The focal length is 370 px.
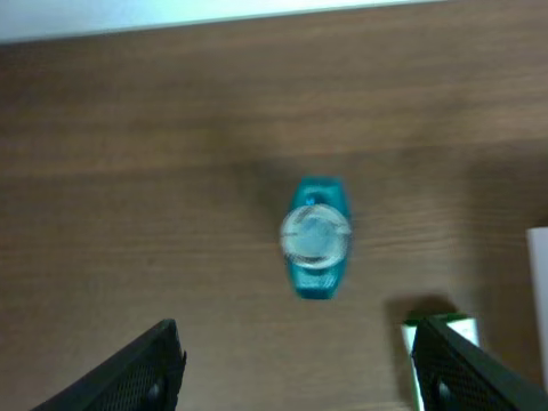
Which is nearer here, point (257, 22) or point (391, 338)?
point (391, 338)

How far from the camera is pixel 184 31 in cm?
38.9

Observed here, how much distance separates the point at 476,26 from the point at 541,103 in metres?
0.10

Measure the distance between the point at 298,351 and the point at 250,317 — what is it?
5.4cm

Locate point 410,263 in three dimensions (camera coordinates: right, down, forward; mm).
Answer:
(127, 54, 337)

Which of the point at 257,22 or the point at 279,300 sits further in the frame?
the point at 257,22

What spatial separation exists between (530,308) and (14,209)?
0.51 m

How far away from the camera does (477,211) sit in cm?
33.2

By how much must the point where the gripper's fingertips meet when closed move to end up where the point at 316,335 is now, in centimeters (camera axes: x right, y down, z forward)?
(3.4, 8.7, 24.8)

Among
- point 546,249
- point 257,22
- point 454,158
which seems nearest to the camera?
point 546,249

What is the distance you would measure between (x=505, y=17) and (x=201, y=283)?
39.4cm

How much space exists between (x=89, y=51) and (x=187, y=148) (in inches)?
5.98

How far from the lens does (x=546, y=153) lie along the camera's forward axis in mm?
328

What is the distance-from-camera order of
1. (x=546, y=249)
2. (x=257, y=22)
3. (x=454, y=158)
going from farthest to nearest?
(x=257, y=22) > (x=454, y=158) > (x=546, y=249)

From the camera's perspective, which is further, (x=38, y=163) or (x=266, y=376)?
(x=38, y=163)

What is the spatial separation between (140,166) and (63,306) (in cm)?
15.8

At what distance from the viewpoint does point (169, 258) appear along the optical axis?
36.9 cm

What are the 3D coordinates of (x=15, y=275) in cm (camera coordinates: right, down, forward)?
(-25.9, 7.1, 38.9)

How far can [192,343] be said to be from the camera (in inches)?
14.09

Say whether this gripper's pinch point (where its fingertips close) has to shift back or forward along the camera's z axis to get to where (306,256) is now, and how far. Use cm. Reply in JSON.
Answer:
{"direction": "forward", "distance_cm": 8.2}

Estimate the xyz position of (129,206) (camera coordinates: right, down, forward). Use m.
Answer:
(-0.143, 0.001, 0.380)

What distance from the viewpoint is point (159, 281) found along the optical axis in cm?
36.8

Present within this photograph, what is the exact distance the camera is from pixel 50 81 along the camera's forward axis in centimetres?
40.5

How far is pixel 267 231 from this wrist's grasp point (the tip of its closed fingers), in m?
0.26

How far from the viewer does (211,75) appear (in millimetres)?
381

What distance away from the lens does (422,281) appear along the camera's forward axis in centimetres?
33.3

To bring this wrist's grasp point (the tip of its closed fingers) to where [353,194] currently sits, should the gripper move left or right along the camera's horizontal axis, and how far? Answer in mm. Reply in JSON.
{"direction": "right", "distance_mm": 70}
